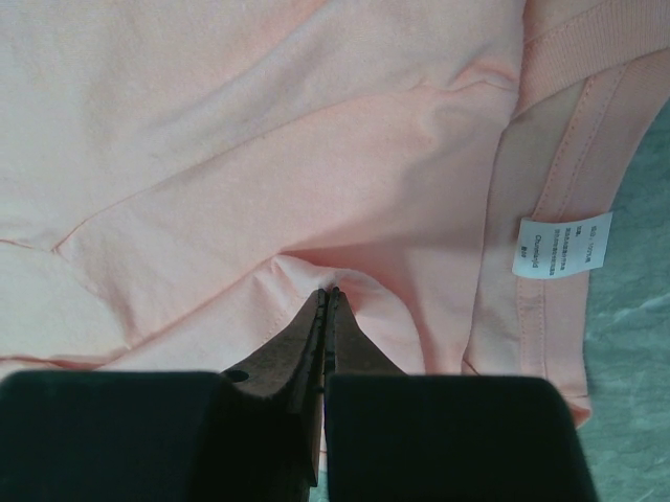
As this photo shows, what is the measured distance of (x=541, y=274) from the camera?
0.551 ft

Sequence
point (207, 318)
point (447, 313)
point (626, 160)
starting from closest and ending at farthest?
point (626, 160), point (447, 313), point (207, 318)

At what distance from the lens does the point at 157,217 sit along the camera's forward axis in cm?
20.0

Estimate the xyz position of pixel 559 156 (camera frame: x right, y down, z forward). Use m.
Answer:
(0.080, -0.034, 0.152)

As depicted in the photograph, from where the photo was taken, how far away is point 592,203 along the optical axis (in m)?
0.158

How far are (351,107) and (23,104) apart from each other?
152 mm

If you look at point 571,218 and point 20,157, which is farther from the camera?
point 20,157

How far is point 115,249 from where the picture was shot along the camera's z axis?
0.214 metres

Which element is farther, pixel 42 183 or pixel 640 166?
pixel 42 183

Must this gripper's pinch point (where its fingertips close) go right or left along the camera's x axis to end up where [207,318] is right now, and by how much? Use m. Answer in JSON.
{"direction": "left", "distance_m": 0.068}

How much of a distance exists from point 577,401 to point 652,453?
0.052 m

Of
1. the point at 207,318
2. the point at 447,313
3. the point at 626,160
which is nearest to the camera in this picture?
the point at 626,160

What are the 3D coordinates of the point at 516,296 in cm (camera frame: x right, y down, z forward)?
(7.7, 2.1, 18.2)

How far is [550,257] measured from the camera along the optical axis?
16.4 cm

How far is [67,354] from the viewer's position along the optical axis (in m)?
0.262

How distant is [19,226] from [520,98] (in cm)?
25.3

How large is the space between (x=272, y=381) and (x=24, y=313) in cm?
26.1

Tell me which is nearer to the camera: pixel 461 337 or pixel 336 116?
pixel 336 116

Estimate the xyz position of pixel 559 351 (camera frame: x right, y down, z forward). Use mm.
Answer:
(101, 48, 190)

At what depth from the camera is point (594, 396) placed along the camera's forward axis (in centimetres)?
19.8

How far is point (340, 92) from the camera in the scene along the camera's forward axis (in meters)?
0.155

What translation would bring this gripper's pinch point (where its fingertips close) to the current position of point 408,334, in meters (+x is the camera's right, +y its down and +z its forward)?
(0.036, 0.021, 0.043)

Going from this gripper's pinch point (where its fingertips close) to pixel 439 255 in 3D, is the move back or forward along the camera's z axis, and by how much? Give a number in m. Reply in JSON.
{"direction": "forward", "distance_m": 0.031}

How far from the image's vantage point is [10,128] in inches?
7.59

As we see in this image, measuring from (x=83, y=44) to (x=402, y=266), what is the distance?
6.43 inches

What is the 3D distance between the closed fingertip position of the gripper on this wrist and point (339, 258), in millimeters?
44

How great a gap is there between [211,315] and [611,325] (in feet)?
0.632
